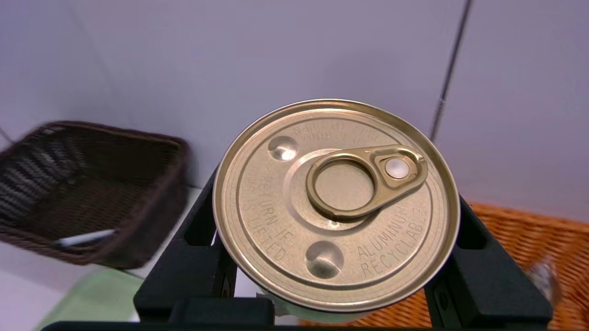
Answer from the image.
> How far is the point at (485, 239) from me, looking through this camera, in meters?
approximately 0.081 meters
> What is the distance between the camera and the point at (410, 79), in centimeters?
approximately 26.8 centimeters
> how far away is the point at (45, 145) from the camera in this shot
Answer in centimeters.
approximately 48.6 centimeters
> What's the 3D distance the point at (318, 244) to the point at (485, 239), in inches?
approximately 1.8 inches
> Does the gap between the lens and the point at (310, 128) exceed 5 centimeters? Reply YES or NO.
YES
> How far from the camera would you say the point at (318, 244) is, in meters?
approximately 0.074 meters
